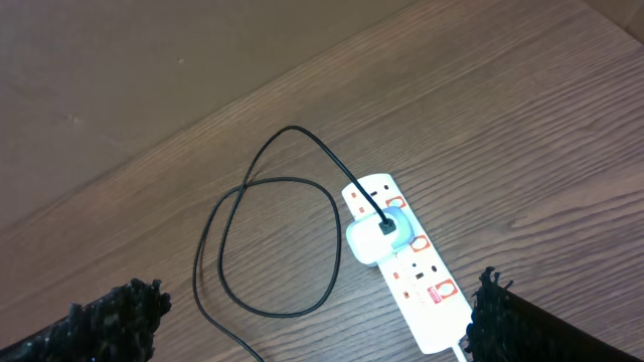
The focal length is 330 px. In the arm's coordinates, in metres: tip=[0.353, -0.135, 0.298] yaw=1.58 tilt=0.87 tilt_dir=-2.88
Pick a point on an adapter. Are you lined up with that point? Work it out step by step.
Adapter: at (377, 233)
Going straight down, the gripper lands at: (396, 315)
Offset right in the picture ≈ -0.009 m
Offset up in the picture ≈ 0.080 m
Picture right, in the arm's axes = (cos(yaw), sin(yaw)) = (cos(1.58), sin(1.58)) = (-0.009, 1.000)
Picture up, in the arm's axes = (-sin(yaw), cos(yaw)) = (-1.000, -0.009)
Move = offset right × picture right + offset up × picture up = -0.009 × (-0.009, 1.000) + 0.080 × (-1.000, -0.009) = (-0.080, -0.010) m
Target = tip + move = (0.353, -0.135) + (-0.080, -0.010) = (0.273, -0.145) m
Distance to move = √((-0.080)² + (-0.010)²) = 0.081 m
Lined up (within 0.02 m)? 0.081 ≥ 0.02, so no
